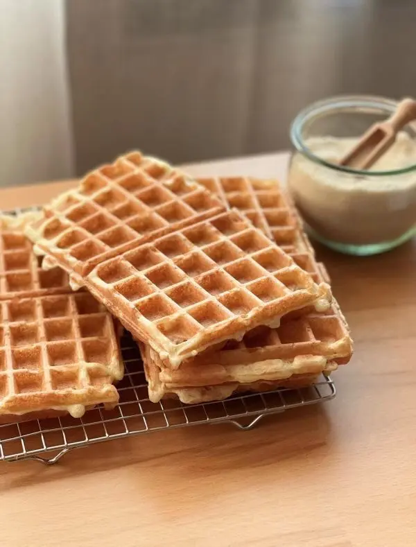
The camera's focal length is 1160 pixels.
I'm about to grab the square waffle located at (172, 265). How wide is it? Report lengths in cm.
10.7
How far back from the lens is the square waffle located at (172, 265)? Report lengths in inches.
29.8
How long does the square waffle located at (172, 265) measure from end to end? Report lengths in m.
0.195
